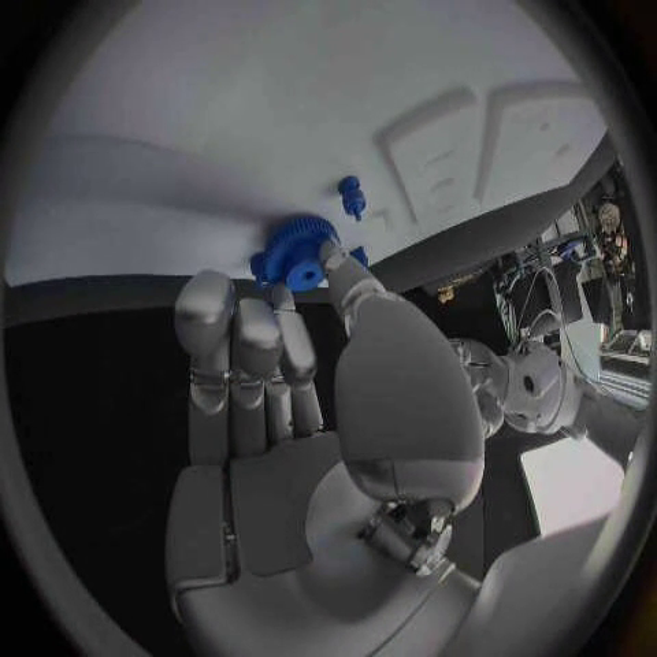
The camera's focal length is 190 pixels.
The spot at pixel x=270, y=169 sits 75 mm from the camera.
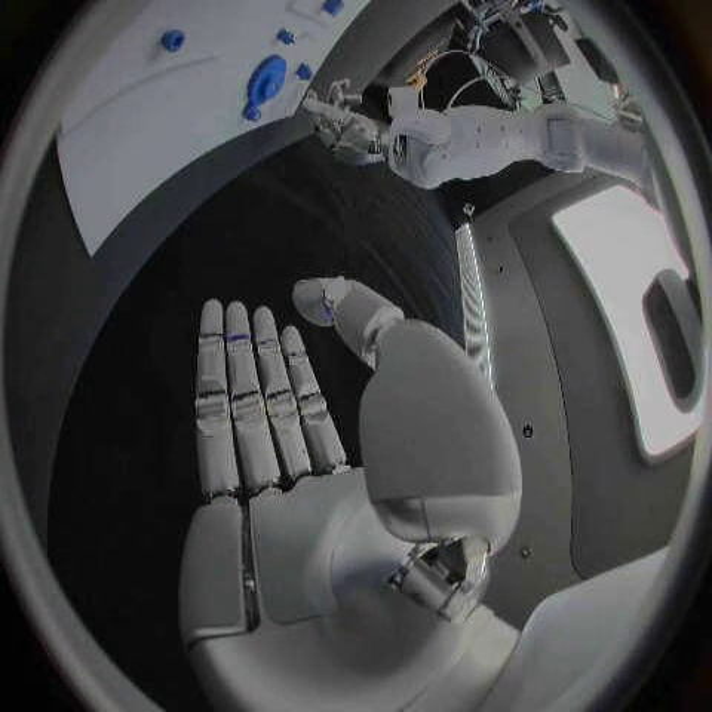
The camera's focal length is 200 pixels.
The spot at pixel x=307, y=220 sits 753 mm from the camera.
